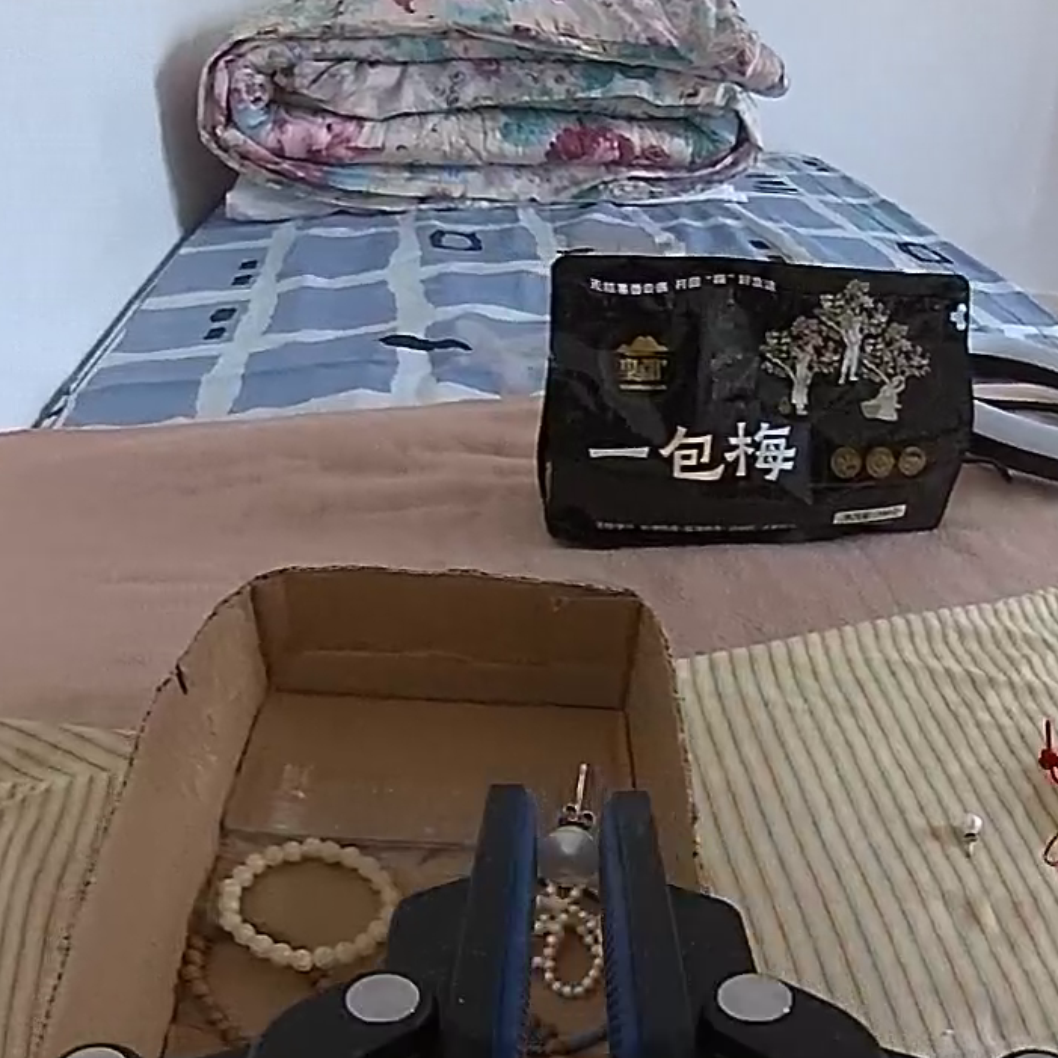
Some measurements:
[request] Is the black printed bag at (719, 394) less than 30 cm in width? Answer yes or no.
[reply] yes
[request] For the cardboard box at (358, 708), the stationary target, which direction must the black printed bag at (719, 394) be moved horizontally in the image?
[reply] left
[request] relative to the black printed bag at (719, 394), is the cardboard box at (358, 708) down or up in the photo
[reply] down
